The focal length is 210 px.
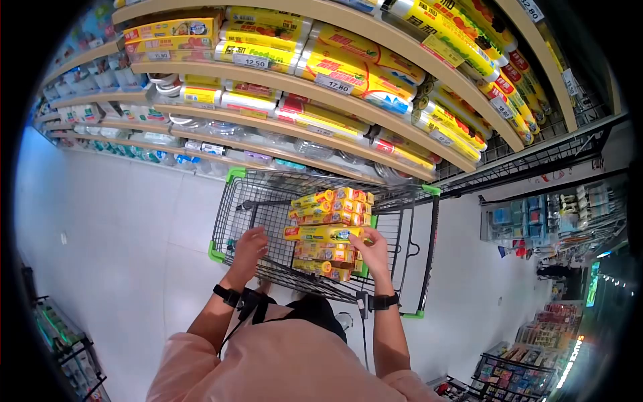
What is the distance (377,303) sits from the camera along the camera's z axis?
45.5 centimetres

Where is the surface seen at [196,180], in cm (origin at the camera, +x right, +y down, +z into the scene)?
(-115.6, -26.0, 151.3)

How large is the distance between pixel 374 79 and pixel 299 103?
261 mm

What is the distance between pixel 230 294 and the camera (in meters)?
0.383

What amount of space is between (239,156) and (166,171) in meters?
0.717

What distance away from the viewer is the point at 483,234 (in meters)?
2.067

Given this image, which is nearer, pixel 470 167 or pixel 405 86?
pixel 405 86

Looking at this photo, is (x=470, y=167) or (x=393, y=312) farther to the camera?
(x=470, y=167)

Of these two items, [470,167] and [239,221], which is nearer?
[470,167]

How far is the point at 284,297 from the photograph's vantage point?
1404mm

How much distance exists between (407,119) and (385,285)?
1.480 feet

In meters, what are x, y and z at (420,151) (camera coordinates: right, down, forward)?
(0.357, -0.233, 0.739)

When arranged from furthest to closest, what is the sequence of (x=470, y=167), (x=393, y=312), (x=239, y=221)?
(x=239, y=221)
(x=470, y=167)
(x=393, y=312)

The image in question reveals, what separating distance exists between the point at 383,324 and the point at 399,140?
0.611m

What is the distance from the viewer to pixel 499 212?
1.844 metres

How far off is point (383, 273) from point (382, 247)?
0.218ft

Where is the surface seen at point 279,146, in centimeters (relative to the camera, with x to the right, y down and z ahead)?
(-22.4, -27.9, 85.9)

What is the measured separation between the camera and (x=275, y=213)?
1.026 metres

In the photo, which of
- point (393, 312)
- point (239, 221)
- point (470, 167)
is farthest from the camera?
point (239, 221)

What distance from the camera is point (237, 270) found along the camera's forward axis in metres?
0.412

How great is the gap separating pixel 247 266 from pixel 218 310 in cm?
12.3

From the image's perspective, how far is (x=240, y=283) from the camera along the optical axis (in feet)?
1.344

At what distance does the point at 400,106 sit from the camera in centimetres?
45.9
